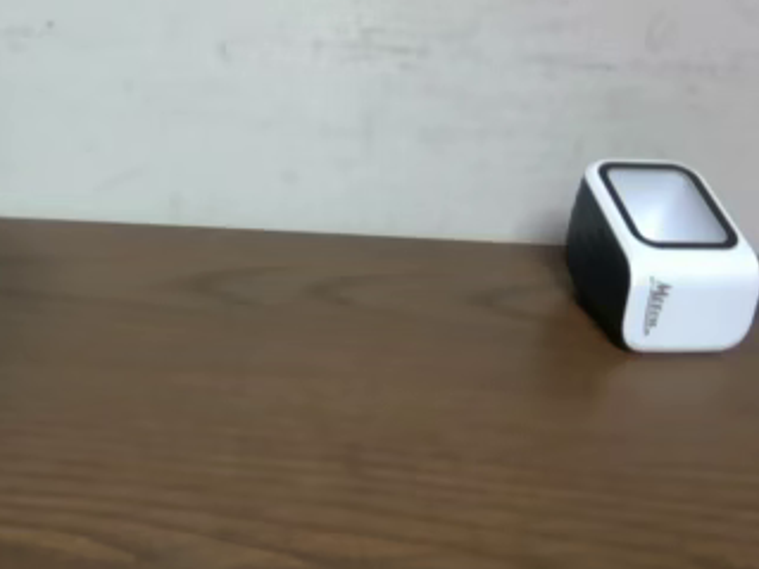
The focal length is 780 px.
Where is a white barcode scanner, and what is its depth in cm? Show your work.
Pixel: (662, 265)
Edges: (567, 255), (755, 255)
Size in pixels = 755 - 567 = 188 px
Actual size ~ 11.6 cm
Distance = focal length * actual size / size in pixels = 780 * 11.6 / 188 = 48.1 cm
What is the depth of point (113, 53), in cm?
54.0
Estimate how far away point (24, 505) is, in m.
0.34
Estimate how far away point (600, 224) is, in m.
0.49
